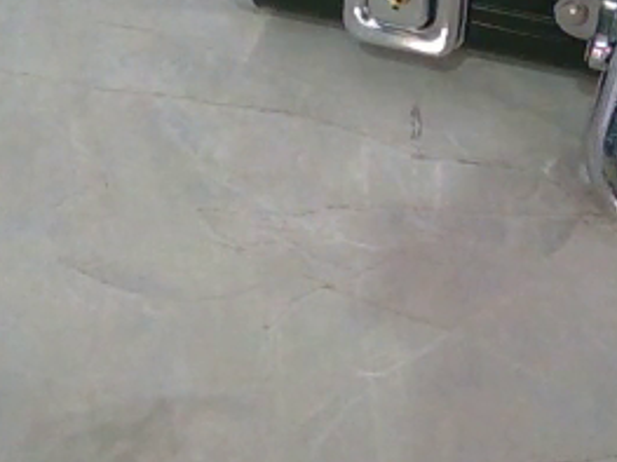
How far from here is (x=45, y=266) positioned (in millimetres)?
185

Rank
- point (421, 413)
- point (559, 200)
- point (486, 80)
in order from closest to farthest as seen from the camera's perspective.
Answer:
1. point (421, 413)
2. point (559, 200)
3. point (486, 80)

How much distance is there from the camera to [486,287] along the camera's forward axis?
176 mm

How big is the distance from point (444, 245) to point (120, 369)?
2.60 inches

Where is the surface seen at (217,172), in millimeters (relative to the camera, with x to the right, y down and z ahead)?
(-19, -13, 197)

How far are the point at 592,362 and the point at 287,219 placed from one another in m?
0.066

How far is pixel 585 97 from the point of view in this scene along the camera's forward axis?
203mm

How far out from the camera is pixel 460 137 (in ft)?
0.654

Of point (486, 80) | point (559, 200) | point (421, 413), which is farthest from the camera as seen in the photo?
point (486, 80)

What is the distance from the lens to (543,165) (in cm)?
19.3

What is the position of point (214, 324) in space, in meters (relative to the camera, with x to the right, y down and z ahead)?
(-0.017, 0.017, 0.175)

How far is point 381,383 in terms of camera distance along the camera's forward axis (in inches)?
6.49

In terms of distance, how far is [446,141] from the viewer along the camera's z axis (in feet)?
0.651

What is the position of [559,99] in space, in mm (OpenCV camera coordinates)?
(57, -30, 203)

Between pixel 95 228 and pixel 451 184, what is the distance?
74 millimetres

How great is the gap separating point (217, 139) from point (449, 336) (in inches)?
2.72

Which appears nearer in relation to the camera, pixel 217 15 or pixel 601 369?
pixel 601 369

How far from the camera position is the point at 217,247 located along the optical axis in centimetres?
18.5

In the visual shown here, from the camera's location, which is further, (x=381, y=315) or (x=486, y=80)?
(x=486, y=80)

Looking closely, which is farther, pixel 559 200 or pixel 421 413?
pixel 559 200

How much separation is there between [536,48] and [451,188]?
3.6cm

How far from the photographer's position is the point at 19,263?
0.611ft

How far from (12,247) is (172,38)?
0.219 feet
